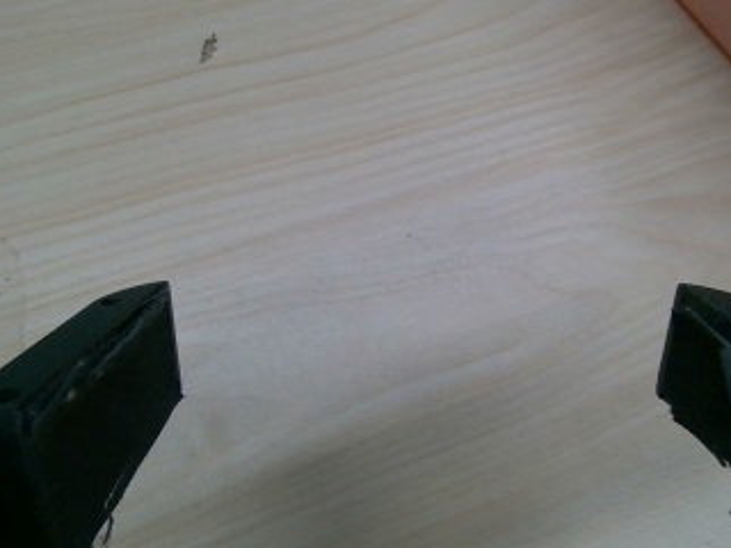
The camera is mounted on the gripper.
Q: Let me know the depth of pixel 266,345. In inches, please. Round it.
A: 6 inches.
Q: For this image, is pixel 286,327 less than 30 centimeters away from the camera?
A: Yep.
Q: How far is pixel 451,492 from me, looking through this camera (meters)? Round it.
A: 0.13 meters.
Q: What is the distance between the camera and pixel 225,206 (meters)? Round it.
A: 0.17 meters.
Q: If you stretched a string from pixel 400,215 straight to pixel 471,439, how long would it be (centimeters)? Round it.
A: 7 centimeters.
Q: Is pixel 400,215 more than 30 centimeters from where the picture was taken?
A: Nope.
